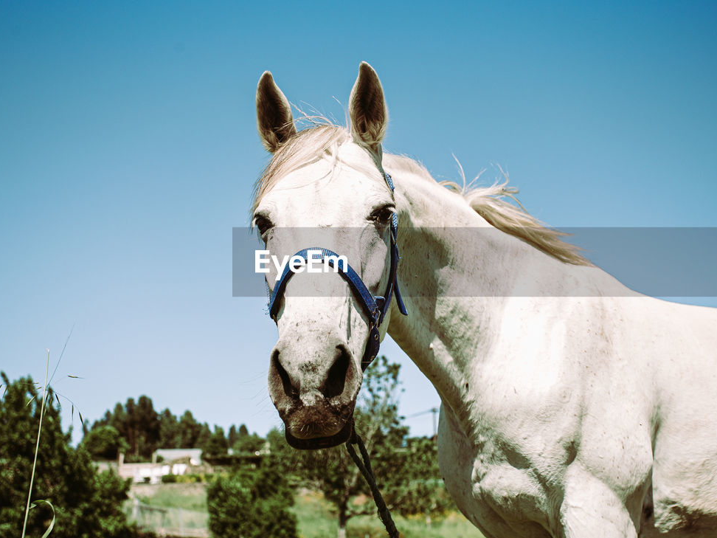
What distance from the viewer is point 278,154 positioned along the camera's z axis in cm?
272

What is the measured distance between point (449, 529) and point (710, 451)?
33.5 m

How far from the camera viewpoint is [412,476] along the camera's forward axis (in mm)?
21367

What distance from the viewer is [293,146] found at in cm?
268

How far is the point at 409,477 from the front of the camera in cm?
2129

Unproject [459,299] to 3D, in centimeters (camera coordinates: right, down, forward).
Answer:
(50, 15, 293)

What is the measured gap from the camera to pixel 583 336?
279cm

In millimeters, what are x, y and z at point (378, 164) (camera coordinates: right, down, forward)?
(96, -493, 2754)

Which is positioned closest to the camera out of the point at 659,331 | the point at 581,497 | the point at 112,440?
the point at 581,497

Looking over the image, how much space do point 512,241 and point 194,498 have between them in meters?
45.5

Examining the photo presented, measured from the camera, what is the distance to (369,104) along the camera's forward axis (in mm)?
2783

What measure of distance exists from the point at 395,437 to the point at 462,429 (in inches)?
739

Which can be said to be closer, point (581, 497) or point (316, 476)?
point (581, 497)

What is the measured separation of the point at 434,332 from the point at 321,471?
2010 cm

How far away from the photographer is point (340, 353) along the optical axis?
202cm

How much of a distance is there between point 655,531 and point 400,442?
1910cm

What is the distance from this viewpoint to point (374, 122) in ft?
9.16

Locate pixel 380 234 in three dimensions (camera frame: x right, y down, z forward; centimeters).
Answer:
(10, -15, 246)

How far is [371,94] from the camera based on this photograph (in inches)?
109

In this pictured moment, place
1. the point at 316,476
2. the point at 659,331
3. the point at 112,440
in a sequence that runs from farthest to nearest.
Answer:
1. the point at 112,440
2. the point at 316,476
3. the point at 659,331

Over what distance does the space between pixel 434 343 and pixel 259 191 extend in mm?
1121
